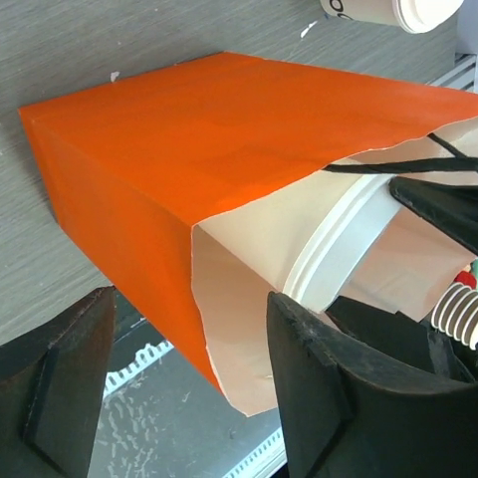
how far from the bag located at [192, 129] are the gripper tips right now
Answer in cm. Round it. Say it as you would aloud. fourteen centimetres
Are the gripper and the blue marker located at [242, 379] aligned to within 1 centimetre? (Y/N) can't see any blue marker
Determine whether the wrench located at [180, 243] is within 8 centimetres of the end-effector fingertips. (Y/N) can't see any wrench
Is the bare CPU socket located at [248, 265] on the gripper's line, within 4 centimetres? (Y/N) bare CPU socket not visible
